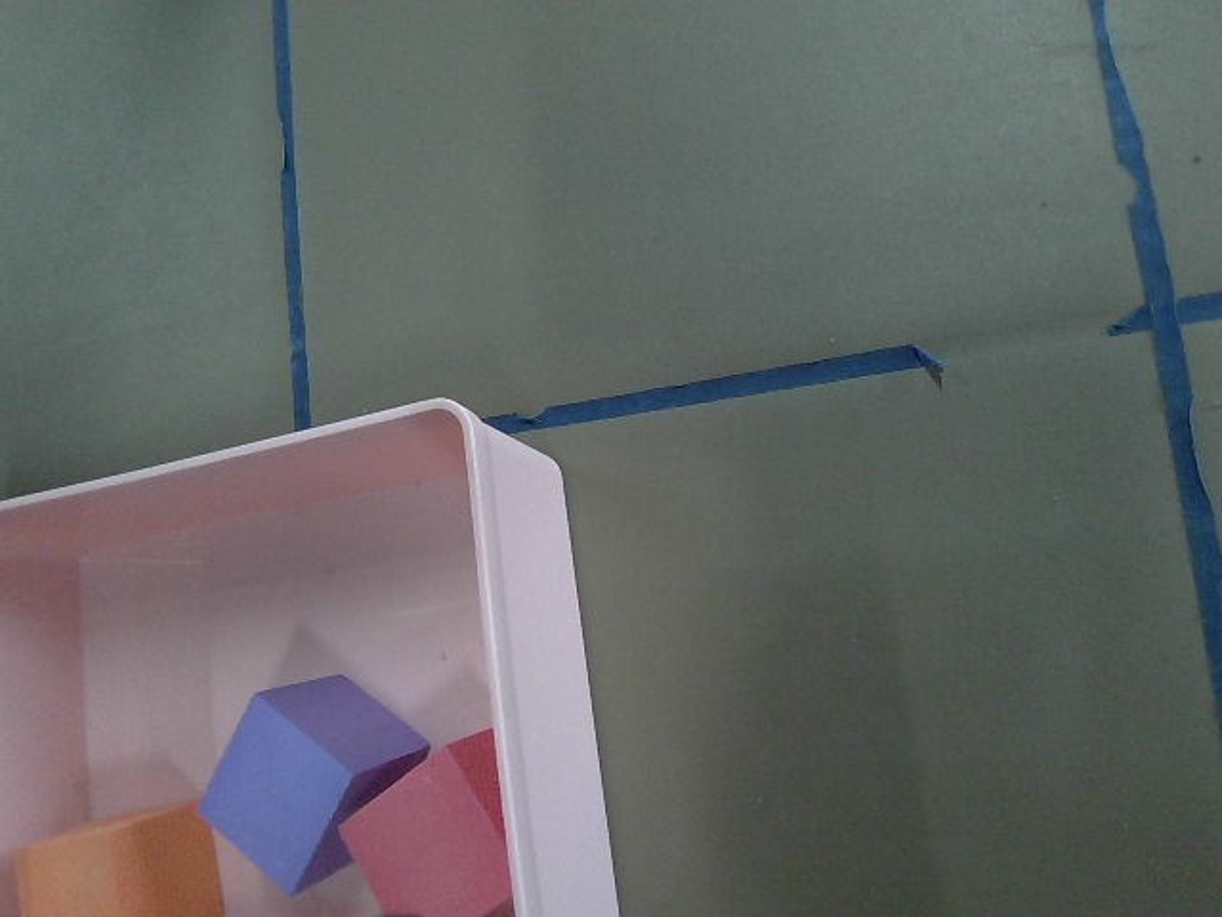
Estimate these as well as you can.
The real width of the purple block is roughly sixty-three millimetres.
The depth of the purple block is three hundred sixty-nine millimetres.
